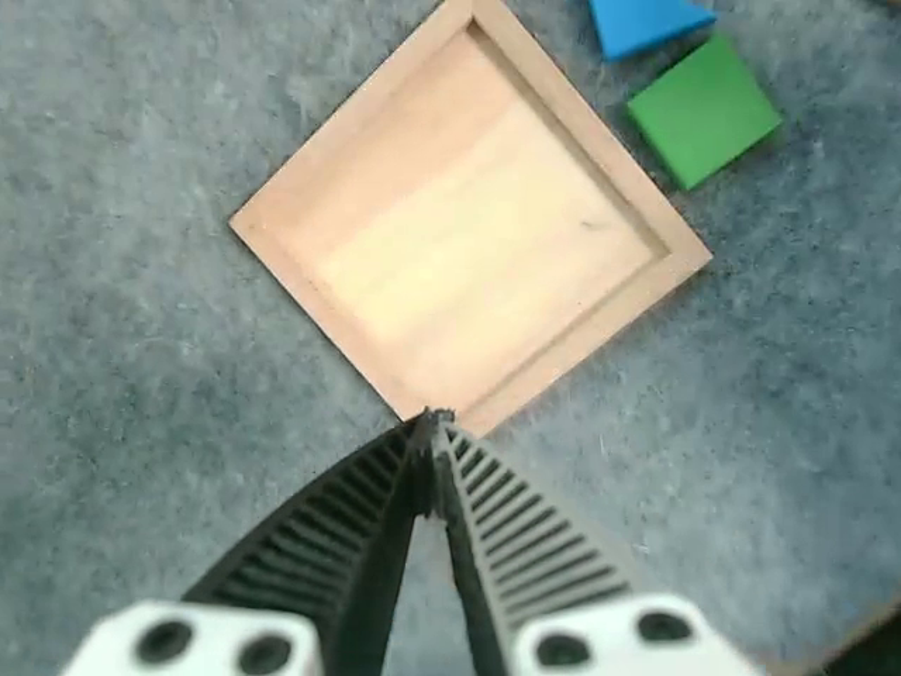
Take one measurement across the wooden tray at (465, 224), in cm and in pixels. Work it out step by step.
Real span ≈ 12.0 cm
Edges: (351, 96), (577, 363)
Apparent span = sqrt((577 - 351)^2 + (363 - 96)^2) = 350 px
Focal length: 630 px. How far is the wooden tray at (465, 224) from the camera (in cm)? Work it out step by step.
Distance = focal length * real span / apparent span = 630 * 12.0 / 350 = 21.6 cm
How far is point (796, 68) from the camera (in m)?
0.205
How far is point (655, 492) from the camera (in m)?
0.235
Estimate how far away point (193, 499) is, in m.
0.262
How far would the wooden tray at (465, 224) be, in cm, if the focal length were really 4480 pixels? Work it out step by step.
Distance = focal length * real span / apparent span = 4480 * 12.0 / 350 = 153.6 cm
